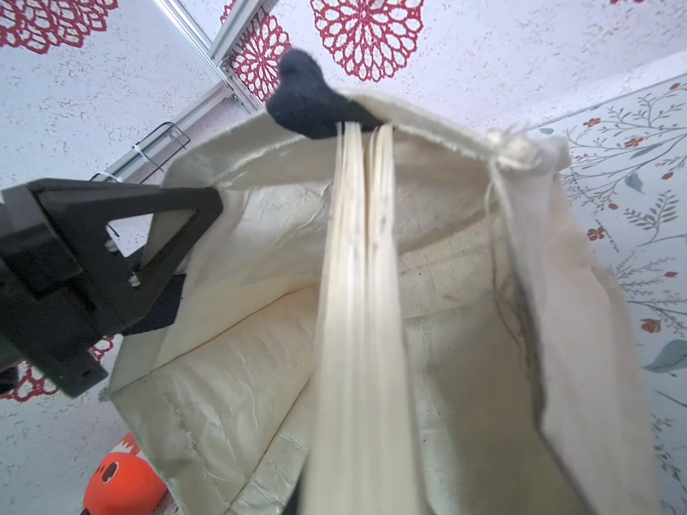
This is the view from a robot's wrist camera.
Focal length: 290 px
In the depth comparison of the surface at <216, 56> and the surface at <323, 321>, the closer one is the surface at <323, 321>.
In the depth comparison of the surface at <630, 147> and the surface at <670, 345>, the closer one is the surface at <670, 345>.
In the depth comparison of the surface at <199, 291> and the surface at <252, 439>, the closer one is the surface at <199, 291>.
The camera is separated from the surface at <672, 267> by 0.222 m.
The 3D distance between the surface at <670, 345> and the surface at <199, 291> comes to 0.342 m.
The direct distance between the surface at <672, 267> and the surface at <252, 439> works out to 0.383 m.
